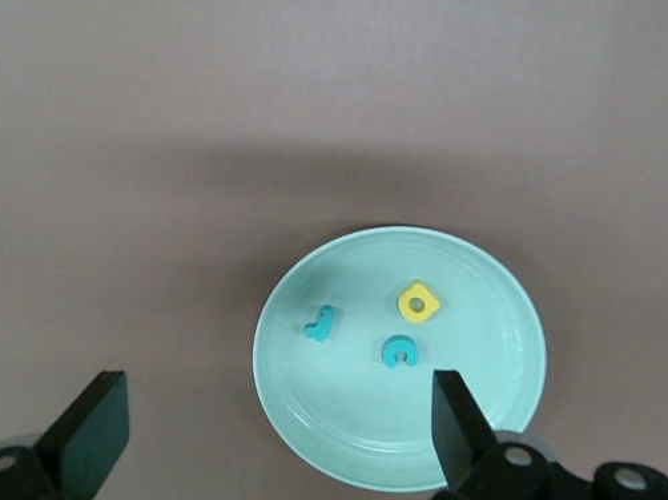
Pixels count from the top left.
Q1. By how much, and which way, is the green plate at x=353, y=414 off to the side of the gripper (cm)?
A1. 3.9 cm to the right

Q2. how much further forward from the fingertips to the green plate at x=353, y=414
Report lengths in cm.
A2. 20.5 cm

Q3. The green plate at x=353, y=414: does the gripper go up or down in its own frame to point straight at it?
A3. down

